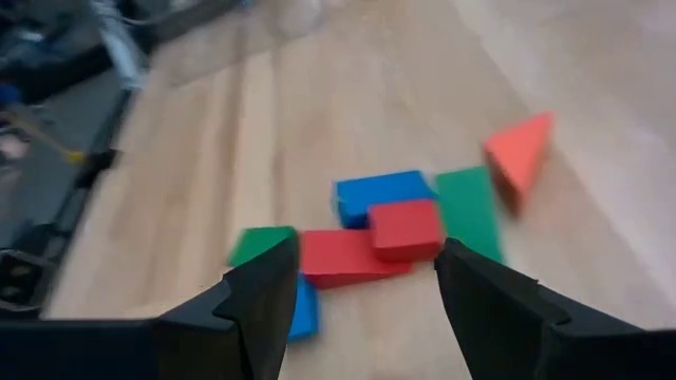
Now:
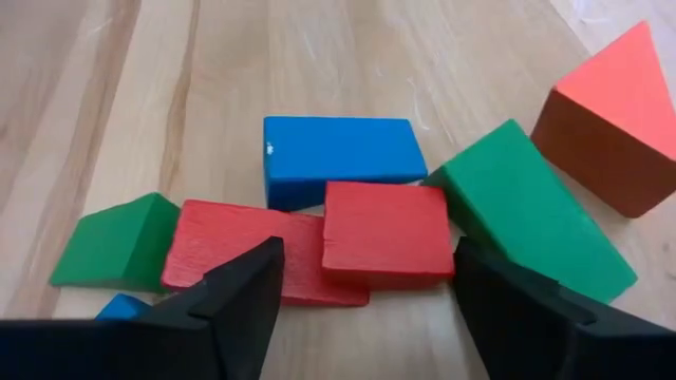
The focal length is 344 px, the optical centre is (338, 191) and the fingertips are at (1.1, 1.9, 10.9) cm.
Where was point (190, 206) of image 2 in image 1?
[308, 233]
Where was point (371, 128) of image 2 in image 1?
[397, 174]
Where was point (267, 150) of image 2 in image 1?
[341, 200]
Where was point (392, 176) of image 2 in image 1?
[409, 199]
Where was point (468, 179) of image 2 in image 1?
[448, 196]
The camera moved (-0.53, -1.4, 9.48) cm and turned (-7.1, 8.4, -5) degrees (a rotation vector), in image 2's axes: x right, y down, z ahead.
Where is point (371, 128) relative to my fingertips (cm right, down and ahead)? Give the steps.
Match in image 1: (397, 174)
Lens distortion: small
Corrected for the turn = (397, 174) rotated by (7.1, -8.4, 5) degrees = (350, 134)
Disparity in x = 350 - 371 = -21 px
Pixels from centre = 350 - 338 = 12 px
Depth = (focal length * move right - pixels from centre * move ahead) / disparity = (344 * (-0.53) - 12 * 9.48) / (-21) = (-182.32 - 113.76) / (-21) = -296.08 / (-21) = 14.1 cm
Right of the camera = (x - centre x) * depth / focal length = (371 - 338) * 14.1 / 344 = 1.4 cm
Down from the camera = (y - centre y) * depth / focal length = (128 - 191) * 14.1 / 344 = -2.6 cm
From the fingertips = (right, down, depth) - fingertips = (1.4, -2.6, 14.1) - (1.1, 1.9, 10.9) = (0.3, -4.5, 3.2) cm
Is that point where the fingertips would close? no
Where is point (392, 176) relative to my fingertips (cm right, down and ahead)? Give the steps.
Match in image 1: (409, 199)
Lens distortion: small
Corrected for the turn = (409, 199) rotated by (7.1, -8.4, 5) degrees = (359, 160)
Disparity in x = 359 - 392 = -33 px
Pixels from centre = 359 - 338 = 21 px
Depth = (focal length * move right - pixels from centre * move ahead) / disparity = (344 * (-0.53) - 21 * 9.48) / (-33) = (-182.32 - 199.08) / (-33) = -381.4 / (-33) = 11.6 cm
Right of the camera = (x - centre x) * depth / focal length = (392 - 338) * 11.6 / 344 = 1.8 cm
Down from the camera = (y - centre y) * depth / focal length = (176 - 191) * 11.6 / 344 = -0.5 cm
From the fingertips = (right, down, depth) - fingertips = (1.8, -0.5, 11.6) - (1.1, 1.9, 10.9) = (0.7, -2.4, 0.7) cm
Is that point where the fingertips would close? no
